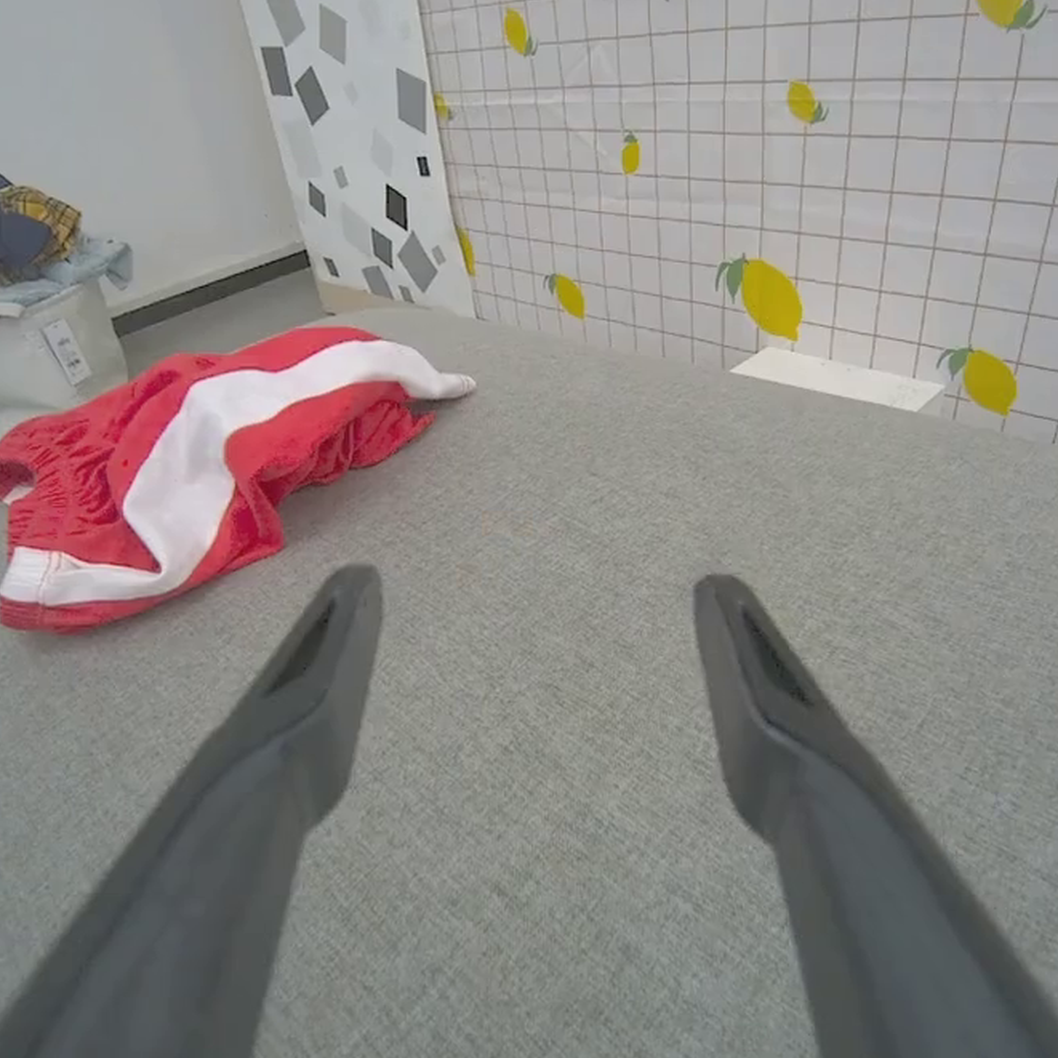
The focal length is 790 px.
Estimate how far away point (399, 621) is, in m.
0.285
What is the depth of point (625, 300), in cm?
102.3
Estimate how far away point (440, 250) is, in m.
1.241
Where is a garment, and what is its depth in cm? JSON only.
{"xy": [141, 480], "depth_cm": 29.1}
